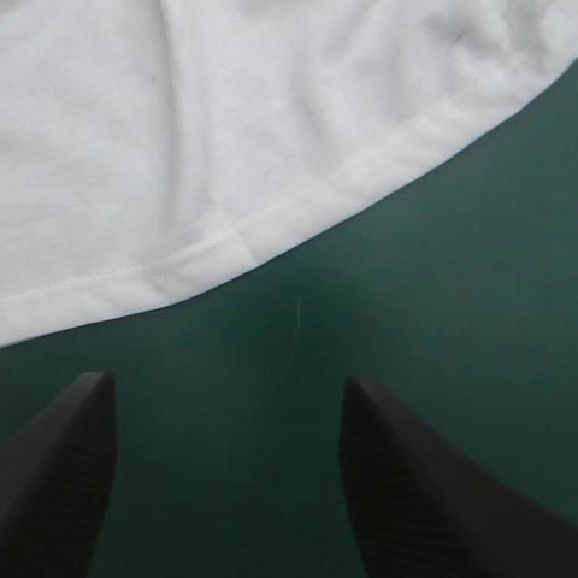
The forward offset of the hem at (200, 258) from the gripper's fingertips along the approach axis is 5.3 inches.
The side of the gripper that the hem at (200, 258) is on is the left.
